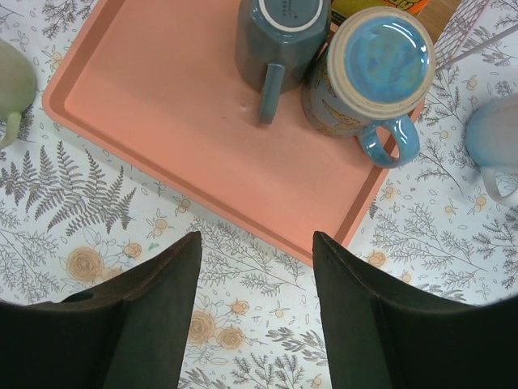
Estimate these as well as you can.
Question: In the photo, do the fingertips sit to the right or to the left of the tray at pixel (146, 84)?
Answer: Right

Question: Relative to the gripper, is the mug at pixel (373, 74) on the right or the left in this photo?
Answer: Right

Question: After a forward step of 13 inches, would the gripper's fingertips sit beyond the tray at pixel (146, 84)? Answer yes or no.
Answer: Yes

